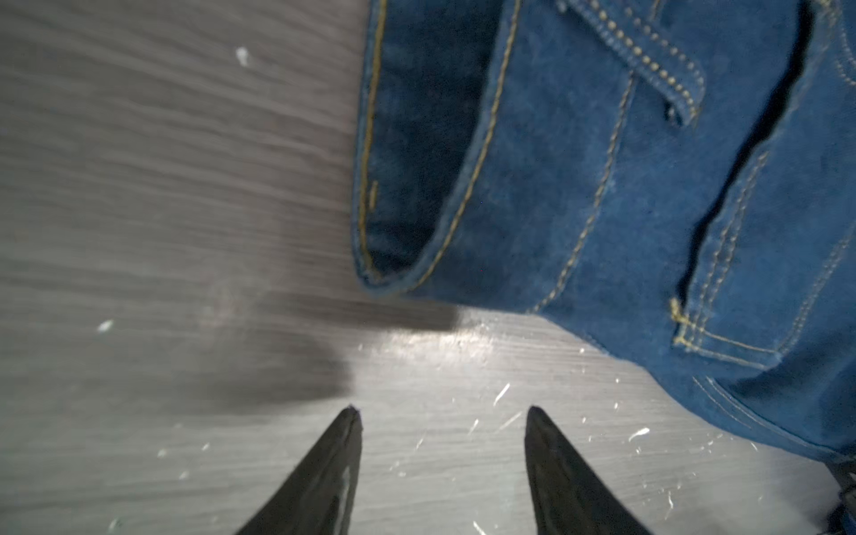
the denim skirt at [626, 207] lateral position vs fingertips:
6.4 cm right
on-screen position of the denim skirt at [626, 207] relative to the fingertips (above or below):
above
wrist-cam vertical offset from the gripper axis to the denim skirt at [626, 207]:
5.6 cm up
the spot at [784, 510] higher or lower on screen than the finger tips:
lower
